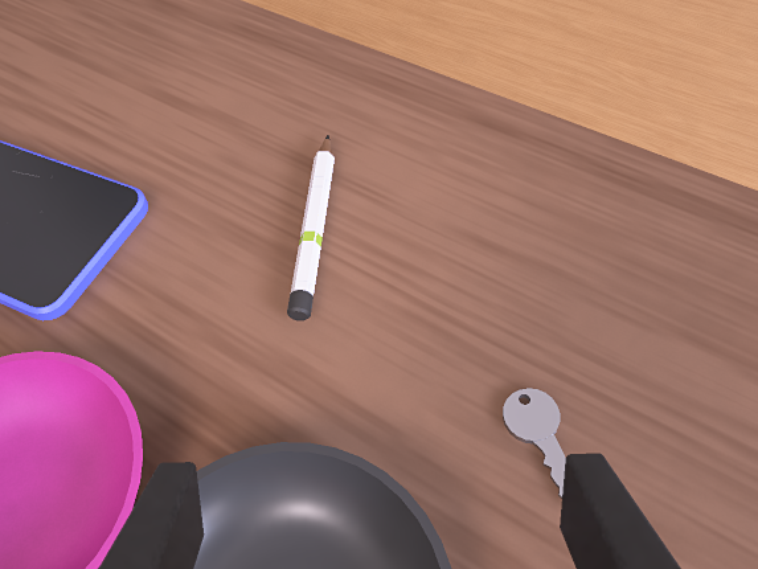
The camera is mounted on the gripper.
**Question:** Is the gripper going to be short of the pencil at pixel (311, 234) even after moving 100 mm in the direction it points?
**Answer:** yep

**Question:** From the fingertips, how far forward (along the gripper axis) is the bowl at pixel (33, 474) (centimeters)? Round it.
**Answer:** 10 cm

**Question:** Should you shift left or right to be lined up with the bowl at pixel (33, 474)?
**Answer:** left

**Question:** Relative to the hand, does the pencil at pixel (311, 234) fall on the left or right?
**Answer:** left

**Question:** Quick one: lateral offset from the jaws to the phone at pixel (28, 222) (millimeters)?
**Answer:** 146 mm left

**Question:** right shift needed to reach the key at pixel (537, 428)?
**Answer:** yep

